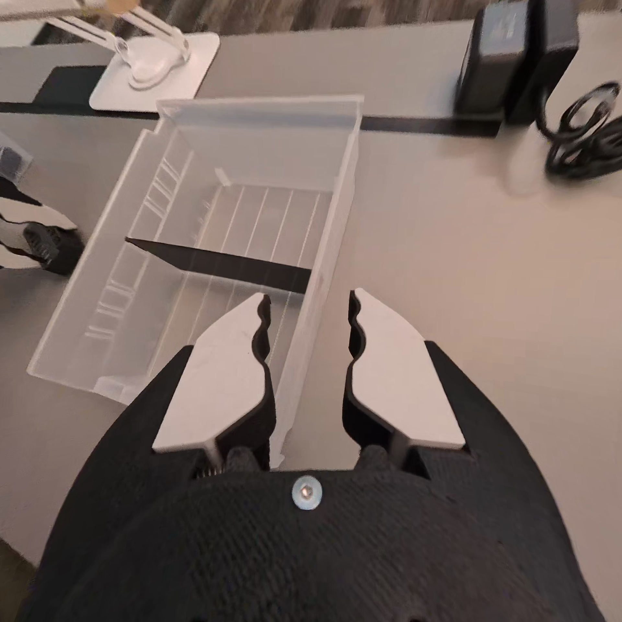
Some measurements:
Of the pair point (190, 89) and point (144, 152), the one farther out is point (190, 89).
Point (495, 126) is more remote from the camera than point (514, 289) by 4.6 centimetres.
Point (495, 126) and point (208, 83) are 41.9 centimetres apart.
